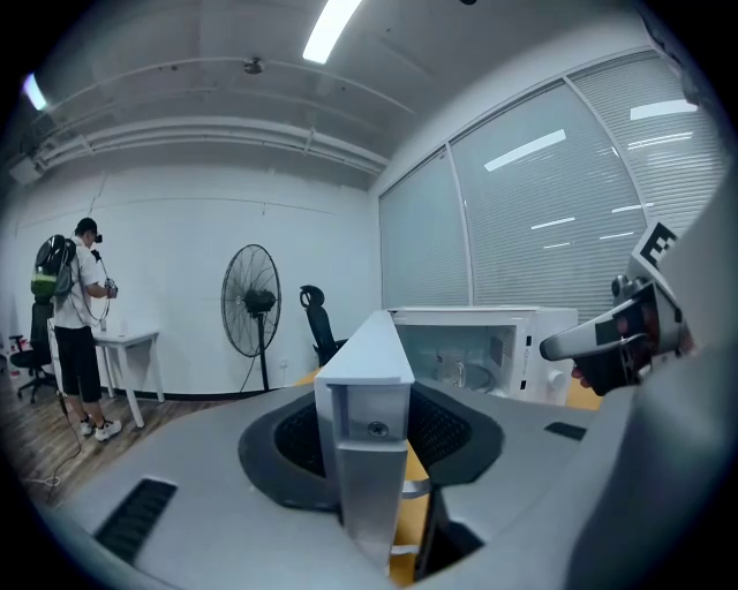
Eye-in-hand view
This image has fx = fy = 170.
Is the camera closer to pixel [449, 229] than to pixel [313, 157]?
A. No
B. Yes
B.
Find the depth of pixel [373, 293].
A. 2.13 metres
B. 1.26 metres
A.
Depth reading at pixel [456, 402]?
A. 0.07 metres
B. 0.04 metres
A.
What's the distance to pixel [310, 178] from the camera position?
A. 3.91 metres
B. 1.94 metres
B.
